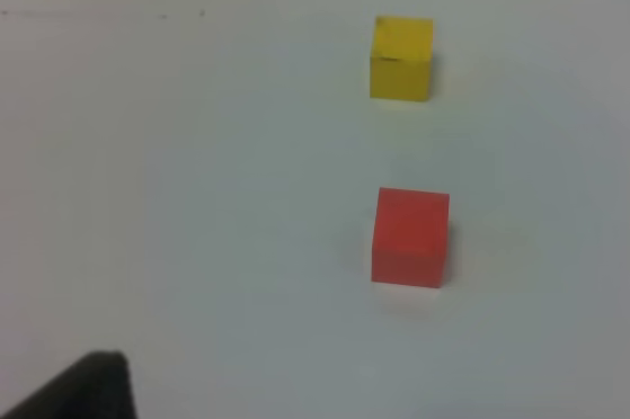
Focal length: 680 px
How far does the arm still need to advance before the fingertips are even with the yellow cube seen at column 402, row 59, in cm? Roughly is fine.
Around 35 cm.

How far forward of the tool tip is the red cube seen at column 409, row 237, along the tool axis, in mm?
Around 235 mm.

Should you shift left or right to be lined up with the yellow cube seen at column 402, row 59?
Right.

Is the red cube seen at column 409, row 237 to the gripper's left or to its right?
Right.

